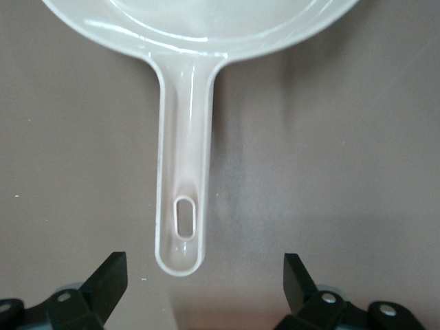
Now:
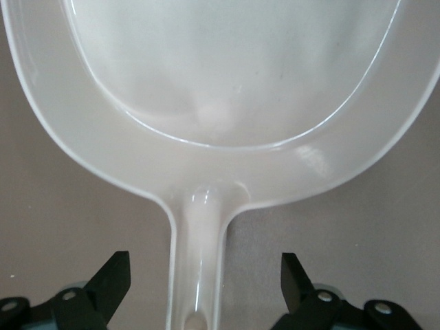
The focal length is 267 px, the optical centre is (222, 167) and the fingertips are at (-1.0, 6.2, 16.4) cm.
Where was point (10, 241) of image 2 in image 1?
[13, 160]
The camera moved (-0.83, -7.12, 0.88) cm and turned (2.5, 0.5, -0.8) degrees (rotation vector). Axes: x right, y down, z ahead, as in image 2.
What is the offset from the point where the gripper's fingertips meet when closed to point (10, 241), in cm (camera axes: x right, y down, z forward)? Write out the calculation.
Match in image 1: (13, 160)
Lens distortion: small
Without the rotation = (13, 160) rotated by (-2.5, -0.5, 0.8) degrees = (9, 169)
Disparity in y = 169 - 241 = -72 px
Pixels from centre = 169 - 167 = 2 px
Depth = (focal length · move down - pixels from centre · move ahead) / disparity = (267 · (-7.12) - 2 · 0.88) / (-72) = (-1901.04 - 1.76) / (-72) = -1902.8 / (-72) = 26.4 cm
Right of the camera ≈ -21.1 cm
Down from the camera ≈ 7.4 cm
From the fingertips = (right, down, depth) - fingertips = (-21.1, 7.4, 26.4) - (-1.0, 6.2, 16.4) = (-20.1, 1.2, 10.0) cm
Between the fingers? no
